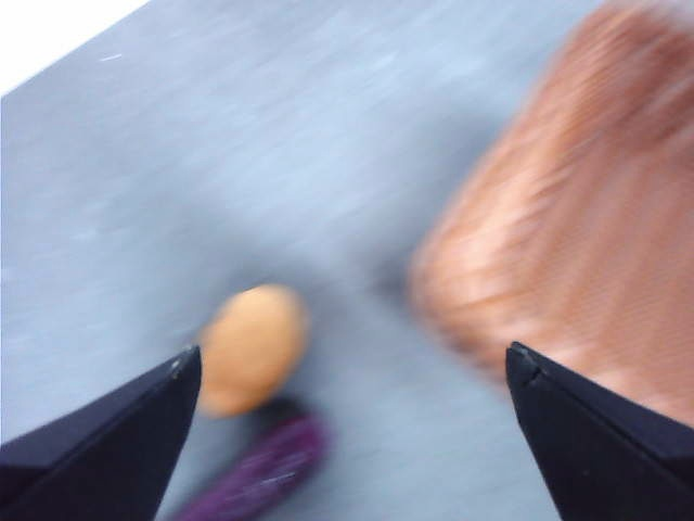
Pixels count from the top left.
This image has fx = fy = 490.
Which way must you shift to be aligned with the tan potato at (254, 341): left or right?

left

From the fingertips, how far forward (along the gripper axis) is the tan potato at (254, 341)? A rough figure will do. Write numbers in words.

eighteen centimetres

